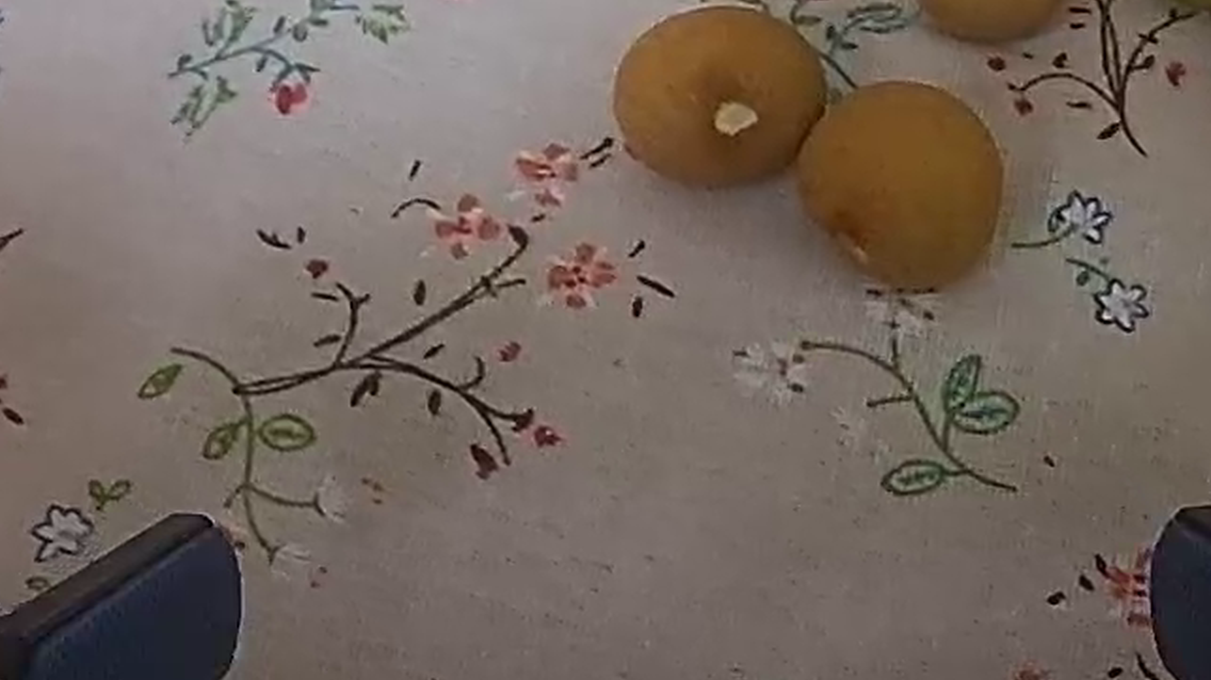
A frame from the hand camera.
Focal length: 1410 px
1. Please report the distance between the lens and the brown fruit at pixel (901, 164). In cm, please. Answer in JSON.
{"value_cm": 19.0}
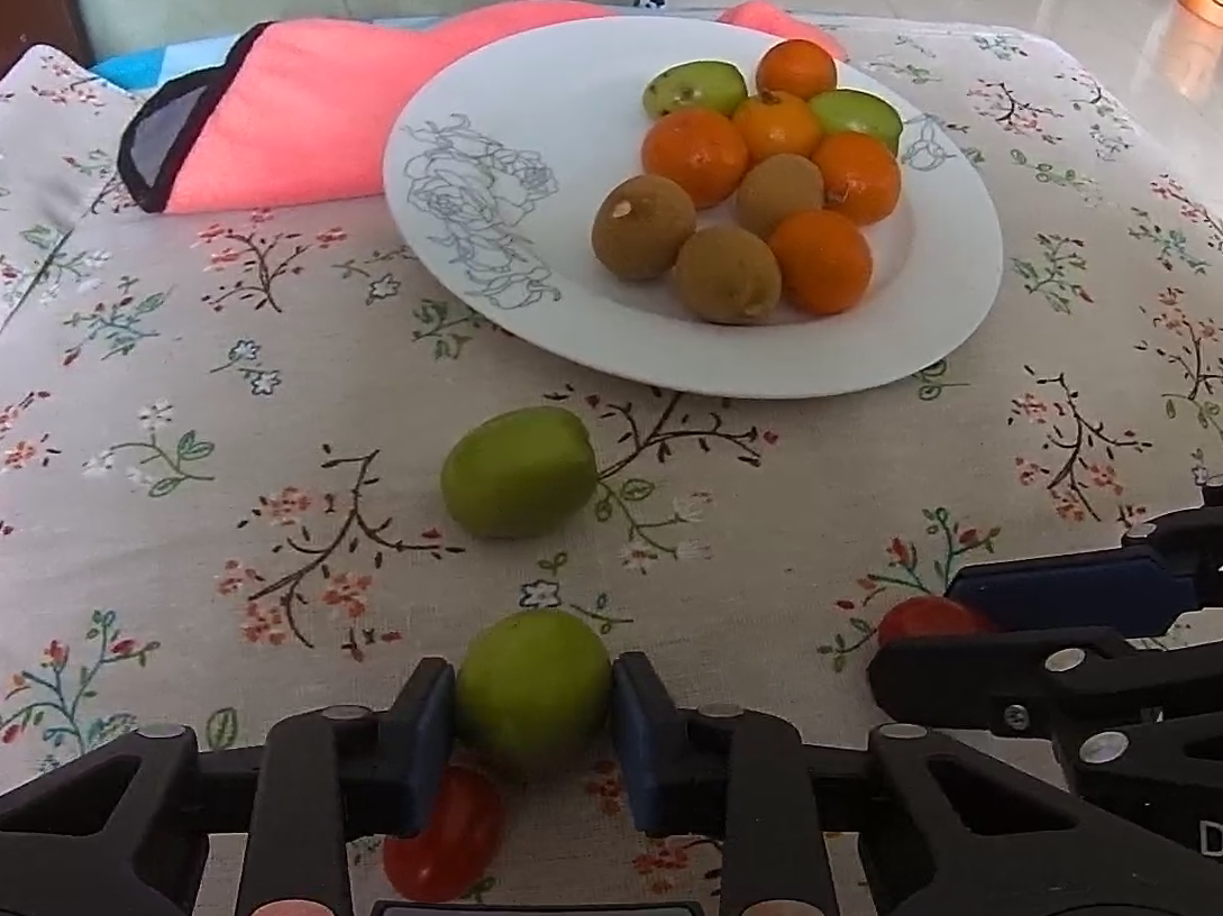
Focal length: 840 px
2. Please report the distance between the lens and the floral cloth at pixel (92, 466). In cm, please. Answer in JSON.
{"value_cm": 20.7}
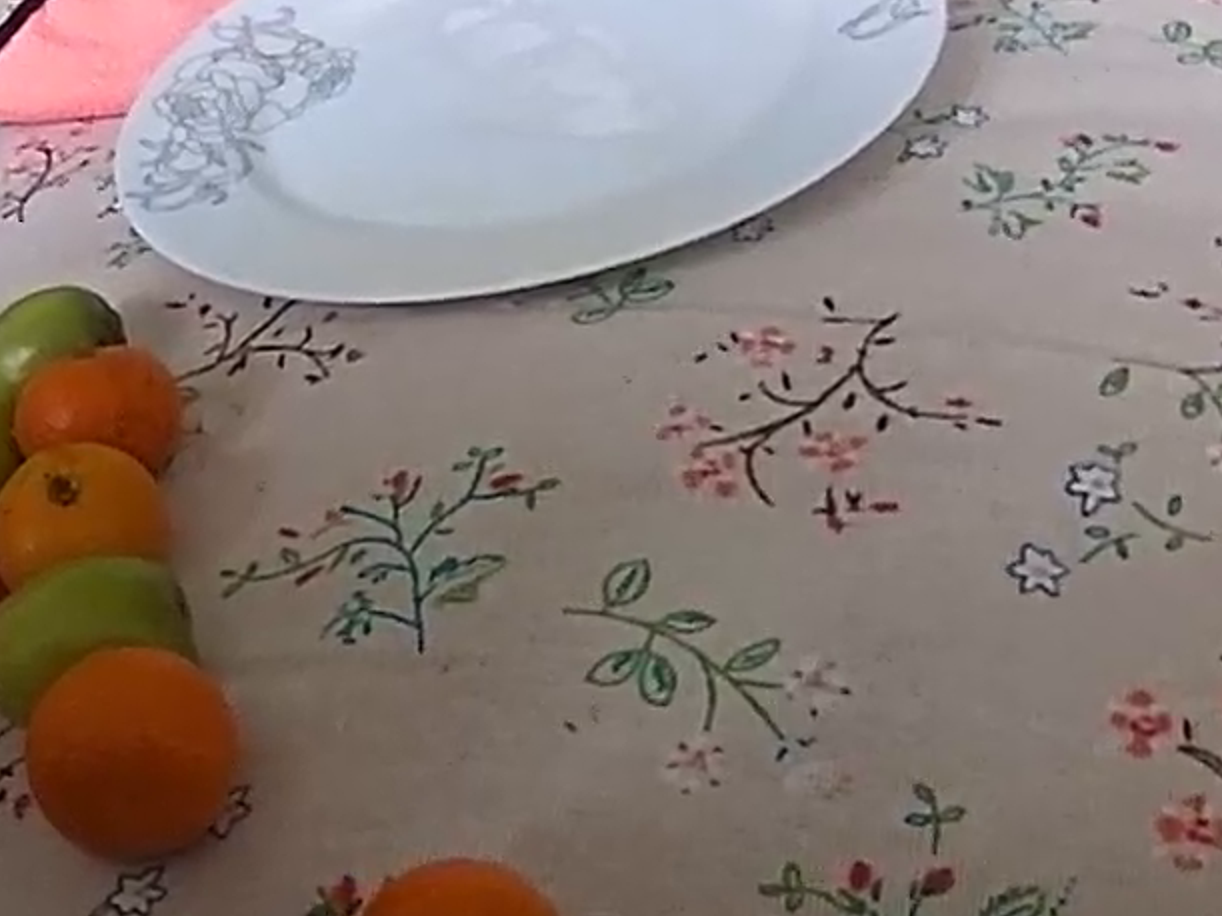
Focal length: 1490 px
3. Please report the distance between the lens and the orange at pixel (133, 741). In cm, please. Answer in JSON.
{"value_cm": 20.8}
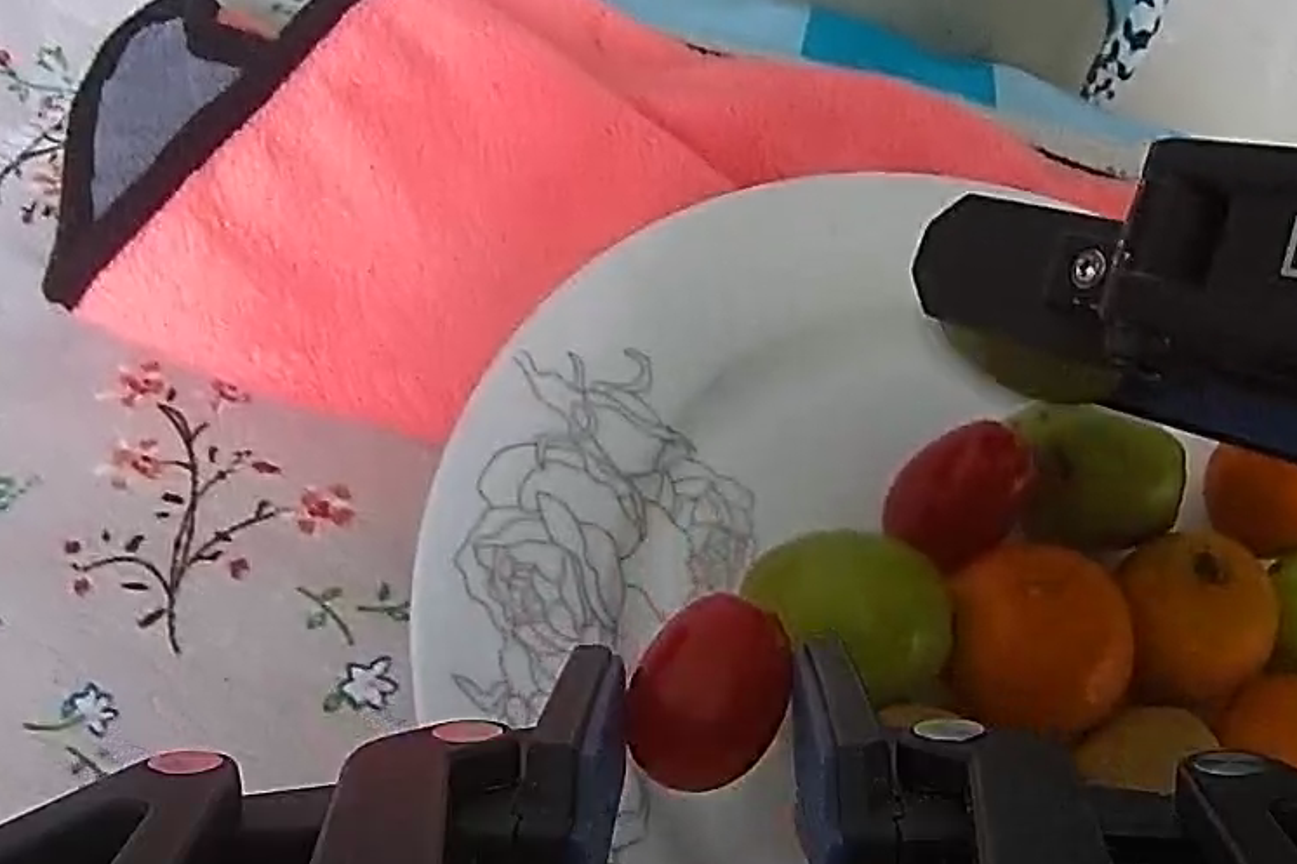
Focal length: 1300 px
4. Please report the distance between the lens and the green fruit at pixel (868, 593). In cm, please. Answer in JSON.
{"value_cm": 19.0}
